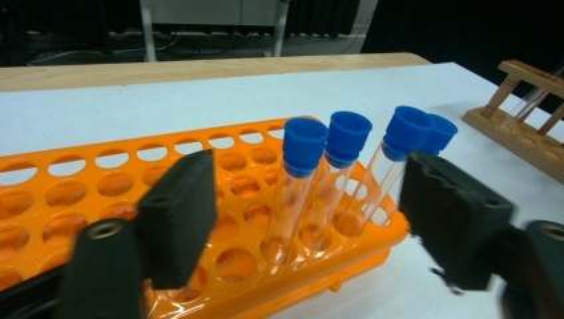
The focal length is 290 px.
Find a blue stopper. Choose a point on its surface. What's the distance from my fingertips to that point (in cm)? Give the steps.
Where the fingertips would meet: pixel (308, 176), depth ≈ 11.2 cm
Blue stopper: pixel (306, 132), depth ≈ 10.6 cm
Forward = object depth − fingertip depth = 10.6 − 11.2 = -0.6 cm
Right of the fingertips ≈ -0.1 cm
Down from the fingertips ≈ -1.7 cm
Straight-line distance = √(forward² + right² + down²) = √((-0.6)² + (-0.1)² + (-1.7)²) = 1.8 cm
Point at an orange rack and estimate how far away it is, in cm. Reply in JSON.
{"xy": [71, 186], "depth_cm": 15.3}
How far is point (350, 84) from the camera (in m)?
0.421
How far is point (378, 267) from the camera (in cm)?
20.2
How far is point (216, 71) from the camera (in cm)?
42.0
